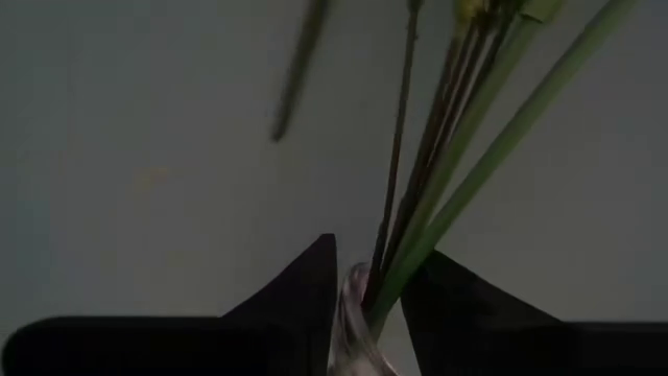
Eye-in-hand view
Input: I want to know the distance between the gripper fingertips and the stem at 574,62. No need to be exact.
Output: That's about 0.09 metres.
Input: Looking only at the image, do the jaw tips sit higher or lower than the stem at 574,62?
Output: In the image, the jaw tips appear lower than the stem at 574,62.
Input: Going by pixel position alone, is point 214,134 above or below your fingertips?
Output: Point 214,134 appears above the fingertips in the photo.
